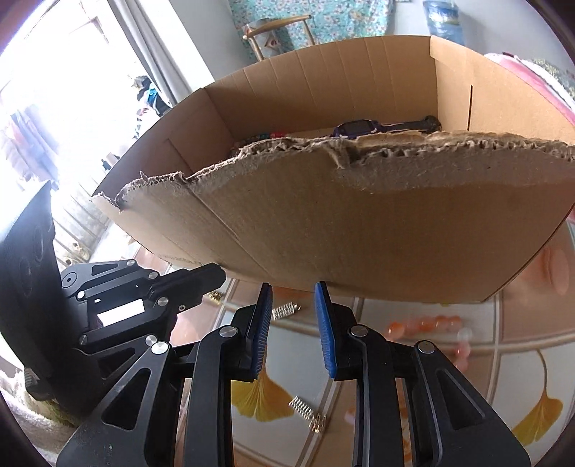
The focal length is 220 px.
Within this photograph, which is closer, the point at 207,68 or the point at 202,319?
the point at 202,319

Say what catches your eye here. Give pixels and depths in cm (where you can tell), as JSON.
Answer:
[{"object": "little silver spring-like earring", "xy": [286, 311], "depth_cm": 16.8}, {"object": "pink bead bracelet", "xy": [428, 327]}, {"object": "cardboard box", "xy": [359, 234]}, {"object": "purple watch", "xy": [363, 128]}]

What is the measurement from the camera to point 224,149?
315 mm

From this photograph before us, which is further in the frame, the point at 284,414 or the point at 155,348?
the point at 284,414

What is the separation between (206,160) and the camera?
0.944ft

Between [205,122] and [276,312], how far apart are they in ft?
0.90

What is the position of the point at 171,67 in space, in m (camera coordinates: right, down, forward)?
(-0.869, -1.223, 1.071)

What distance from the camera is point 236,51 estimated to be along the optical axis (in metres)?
1.25

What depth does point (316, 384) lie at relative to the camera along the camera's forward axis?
12.8 centimetres

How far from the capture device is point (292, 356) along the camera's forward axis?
14.5cm

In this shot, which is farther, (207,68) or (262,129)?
(207,68)

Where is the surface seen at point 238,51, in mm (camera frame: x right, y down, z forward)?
(-430, -1478, 1264)

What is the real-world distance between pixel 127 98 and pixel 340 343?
8.875 ft

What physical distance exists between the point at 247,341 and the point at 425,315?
12.1 cm

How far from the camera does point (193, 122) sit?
25.5 cm

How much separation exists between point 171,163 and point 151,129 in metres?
0.05

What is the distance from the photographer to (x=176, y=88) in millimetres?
1199

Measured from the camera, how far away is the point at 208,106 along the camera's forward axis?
0.27 m
